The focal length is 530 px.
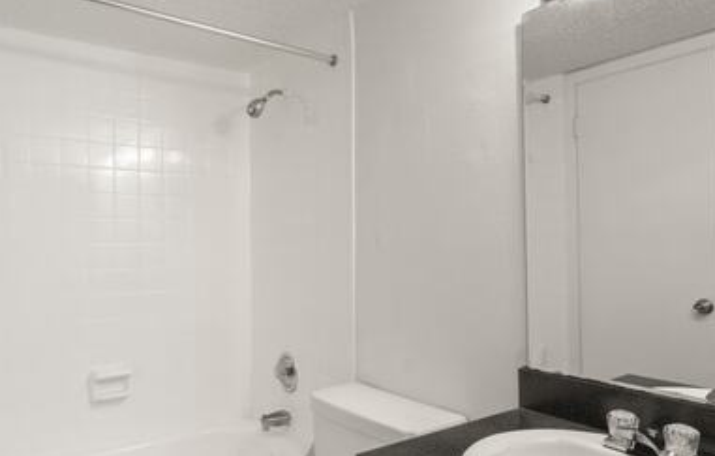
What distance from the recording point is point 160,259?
8.11 feet

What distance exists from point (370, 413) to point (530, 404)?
19.4 inches

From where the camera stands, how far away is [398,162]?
192 cm

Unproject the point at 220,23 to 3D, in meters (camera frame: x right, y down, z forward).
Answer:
(-0.59, -0.86, 2.21)

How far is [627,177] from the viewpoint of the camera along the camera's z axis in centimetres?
129

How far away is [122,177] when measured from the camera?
2.36m

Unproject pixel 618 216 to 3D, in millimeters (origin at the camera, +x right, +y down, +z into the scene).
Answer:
(593, -22, 1307)

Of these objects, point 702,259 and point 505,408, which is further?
point 505,408

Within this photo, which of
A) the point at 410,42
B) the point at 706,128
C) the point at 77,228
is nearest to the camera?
the point at 706,128

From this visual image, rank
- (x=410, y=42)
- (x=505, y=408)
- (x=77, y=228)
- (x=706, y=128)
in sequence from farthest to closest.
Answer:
(x=77, y=228)
(x=410, y=42)
(x=505, y=408)
(x=706, y=128)

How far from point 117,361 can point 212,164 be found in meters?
1.07

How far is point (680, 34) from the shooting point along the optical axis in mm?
1225

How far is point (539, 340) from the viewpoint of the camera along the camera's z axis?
1468 mm

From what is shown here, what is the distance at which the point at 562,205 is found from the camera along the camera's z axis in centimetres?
143

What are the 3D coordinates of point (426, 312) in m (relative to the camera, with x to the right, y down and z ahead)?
(0.22, 0.29, 1.80)

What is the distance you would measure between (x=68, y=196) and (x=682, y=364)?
7.35ft

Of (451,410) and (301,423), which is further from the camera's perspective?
(301,423)

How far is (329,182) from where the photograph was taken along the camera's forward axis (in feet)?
7.30

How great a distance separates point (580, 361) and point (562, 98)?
0.66 metres

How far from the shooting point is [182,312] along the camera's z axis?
99.5 inches

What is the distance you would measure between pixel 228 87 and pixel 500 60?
1.59 m

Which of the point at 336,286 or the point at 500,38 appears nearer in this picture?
the point at 500,38

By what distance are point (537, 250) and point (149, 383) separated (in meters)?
1.85
